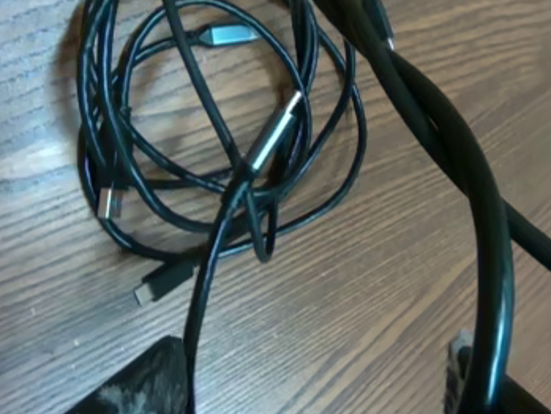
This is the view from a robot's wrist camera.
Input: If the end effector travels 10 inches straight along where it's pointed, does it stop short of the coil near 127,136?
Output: No.
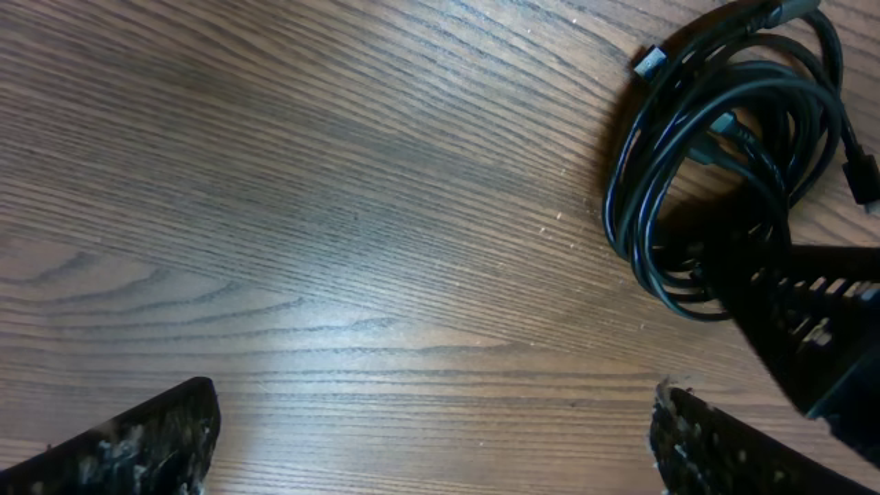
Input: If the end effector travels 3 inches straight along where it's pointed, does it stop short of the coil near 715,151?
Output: Yes.
